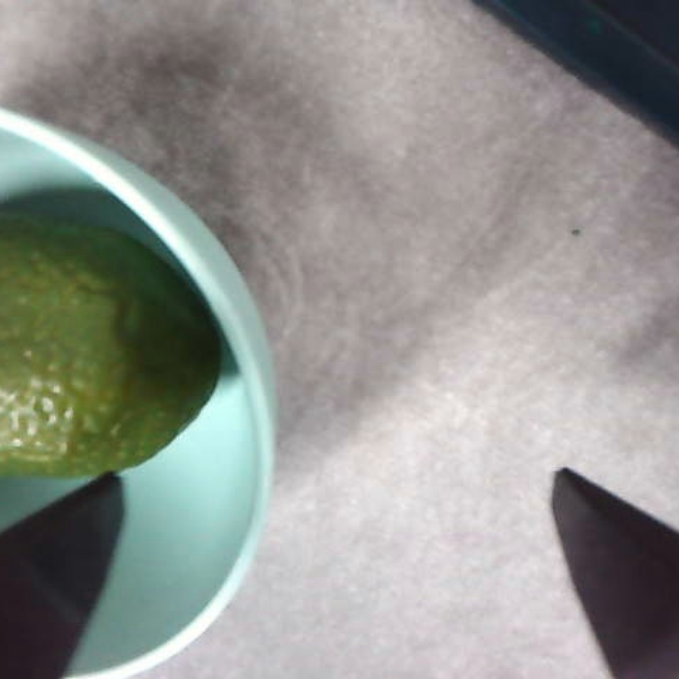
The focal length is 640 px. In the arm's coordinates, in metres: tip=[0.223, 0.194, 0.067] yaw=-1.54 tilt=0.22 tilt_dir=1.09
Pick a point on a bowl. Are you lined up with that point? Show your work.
Bowl: pixel (244, 355)
Going straight down, the gripper lands at: (372, 407)
Gap right in the image ≈ -0.013 m
Gap up in the image ≈ 0.031 m
Image right, in the arm's axes = (cos(yaw), sin(yaw)) = (cos(-1.54), sin(-1.54)) = (0.031, -1.000)
Image up, in the arm's axes = (-sin(yaw), cos(yaw)) = (1.000, 0.031)
Move = gap right * image right + gap up * image up = -0.013 * (0.031, -1.000) + 0.031 * (1.000, 0.031) = (0.031, 0.014) m
Goal = tip + move = (0.223, 0.194) + (0.031, 0.014) = (0.254, 0.208) m
Distance to move = sqrt(0.031^2 + 0.014^2) = 0.034 m
Lined up (within 0.02 m)? 0.034 >= 0.02, so no
